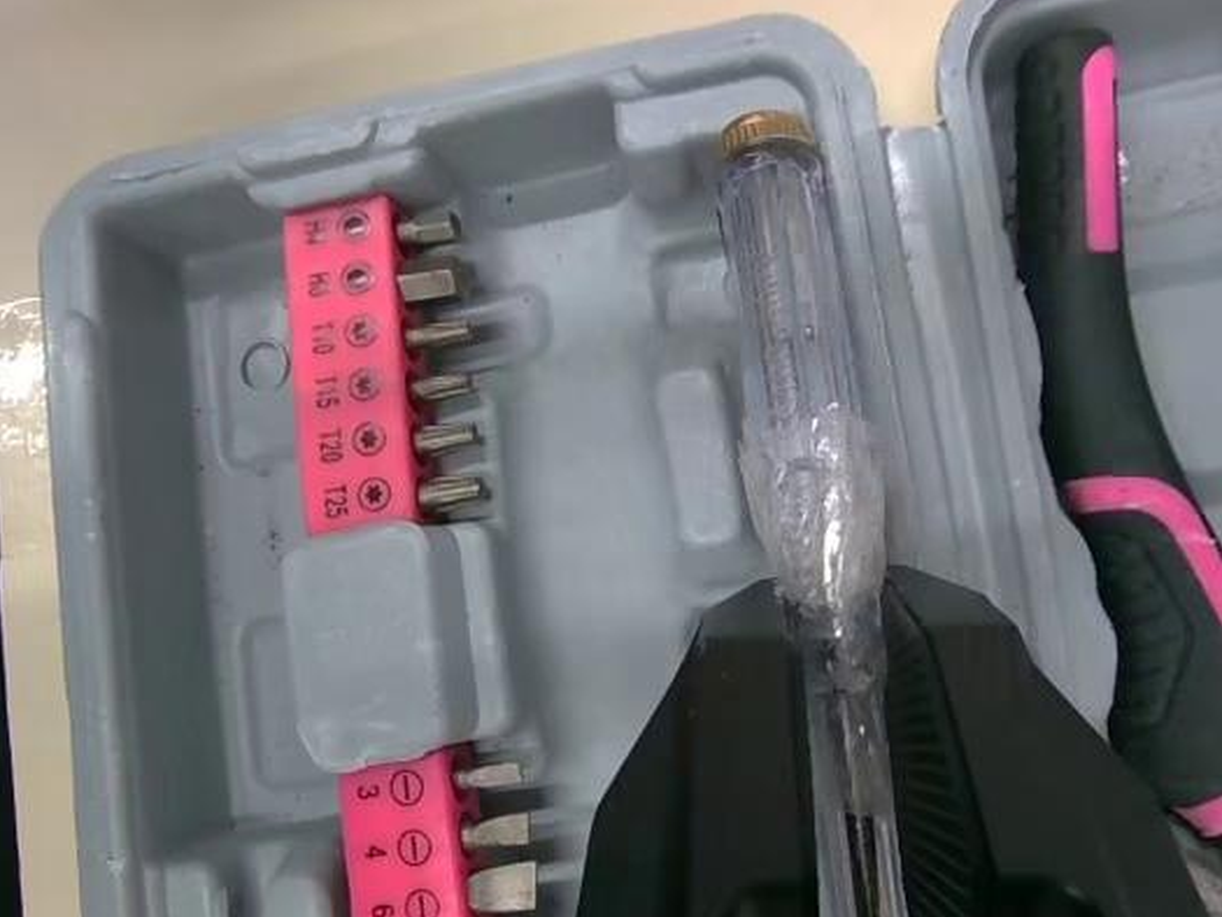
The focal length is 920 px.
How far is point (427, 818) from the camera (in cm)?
11.9
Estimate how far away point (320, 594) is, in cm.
12.3
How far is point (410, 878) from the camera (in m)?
0.119
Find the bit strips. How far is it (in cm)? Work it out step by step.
Pixel: (354, 366)
Edges: (369, 199), (397, 517)
Apparent span = √((397 - 369)² + (517 - 199)²) = 319 px
Physical span ≈ 4.6 cm
Depth = focal length × physical span / apparent span = 920 × 4.6 / 319 = 13.3 cm
